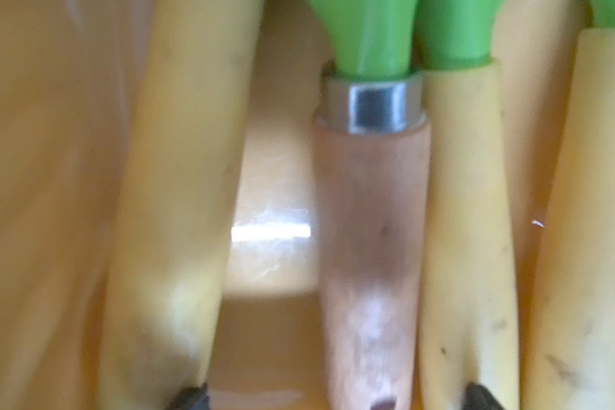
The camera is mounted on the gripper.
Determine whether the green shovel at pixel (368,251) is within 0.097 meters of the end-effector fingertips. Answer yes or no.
yes
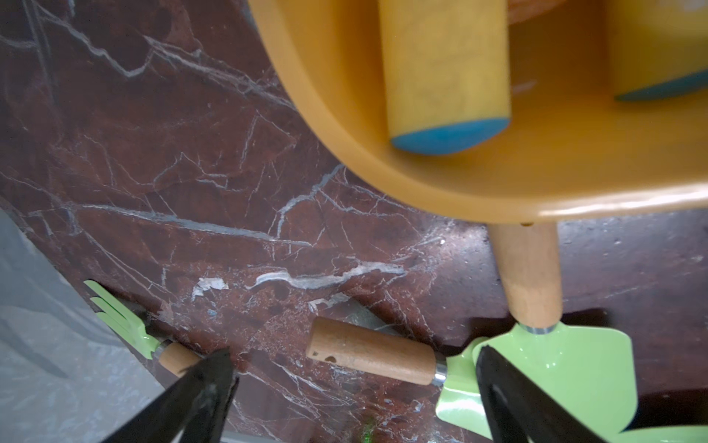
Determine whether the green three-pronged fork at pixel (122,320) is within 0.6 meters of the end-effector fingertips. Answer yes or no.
yes
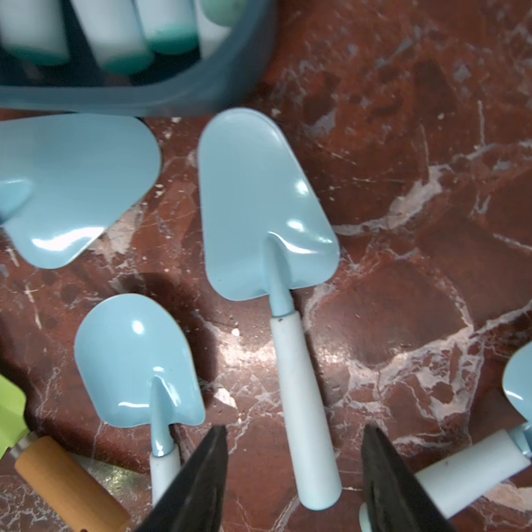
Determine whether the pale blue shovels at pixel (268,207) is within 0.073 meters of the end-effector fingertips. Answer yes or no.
no
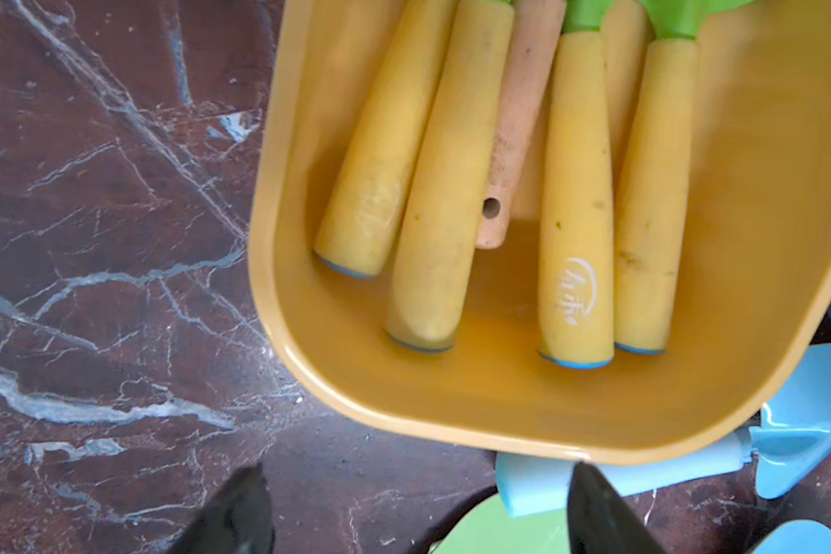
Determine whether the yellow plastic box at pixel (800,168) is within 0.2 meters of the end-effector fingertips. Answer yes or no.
yes
